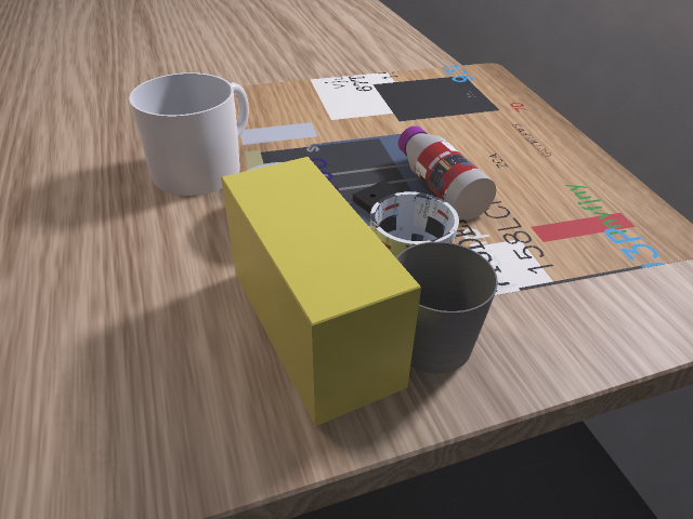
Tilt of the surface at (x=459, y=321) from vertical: 5 deg
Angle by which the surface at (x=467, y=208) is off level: 90 deg
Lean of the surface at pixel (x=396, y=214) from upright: 4 deg
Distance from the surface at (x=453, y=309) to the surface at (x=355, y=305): 13 centimetres
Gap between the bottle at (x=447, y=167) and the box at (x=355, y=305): 13 centimetres
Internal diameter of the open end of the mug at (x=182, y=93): 9 centimetres
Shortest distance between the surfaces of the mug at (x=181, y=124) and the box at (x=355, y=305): 12 centimetres
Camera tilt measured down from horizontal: 41 deg
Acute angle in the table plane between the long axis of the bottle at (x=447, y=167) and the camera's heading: 25 deg
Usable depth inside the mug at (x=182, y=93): 8 centimetres
